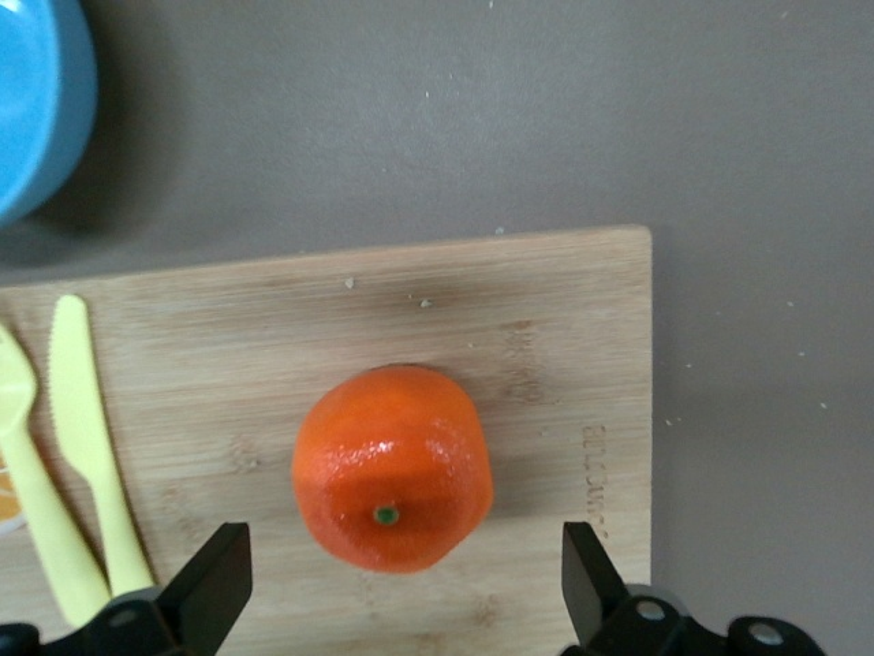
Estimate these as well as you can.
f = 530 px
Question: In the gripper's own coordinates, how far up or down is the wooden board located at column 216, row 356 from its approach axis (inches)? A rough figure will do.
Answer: 2 in up

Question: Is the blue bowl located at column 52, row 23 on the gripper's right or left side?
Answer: left

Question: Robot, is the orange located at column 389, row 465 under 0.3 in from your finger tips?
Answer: no

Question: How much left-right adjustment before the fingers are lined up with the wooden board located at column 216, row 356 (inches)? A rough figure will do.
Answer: 3 in left

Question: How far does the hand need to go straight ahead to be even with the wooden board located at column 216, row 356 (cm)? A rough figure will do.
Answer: around 6 cm

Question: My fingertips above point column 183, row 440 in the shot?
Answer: no

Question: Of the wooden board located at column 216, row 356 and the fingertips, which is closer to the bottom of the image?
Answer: the fingertips

